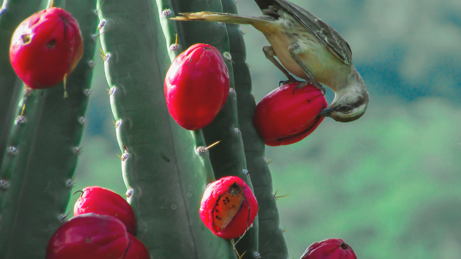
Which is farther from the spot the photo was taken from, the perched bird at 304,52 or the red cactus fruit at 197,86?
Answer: The perched bird
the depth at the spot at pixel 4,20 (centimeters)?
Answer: 74.5 cm
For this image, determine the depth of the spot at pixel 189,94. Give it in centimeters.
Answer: 72.7 cm
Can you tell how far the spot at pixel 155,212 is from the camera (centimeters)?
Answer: 76.6 cm
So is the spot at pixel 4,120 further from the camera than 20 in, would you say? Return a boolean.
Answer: True
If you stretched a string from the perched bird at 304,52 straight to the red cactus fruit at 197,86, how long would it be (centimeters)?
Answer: 29.7 cm
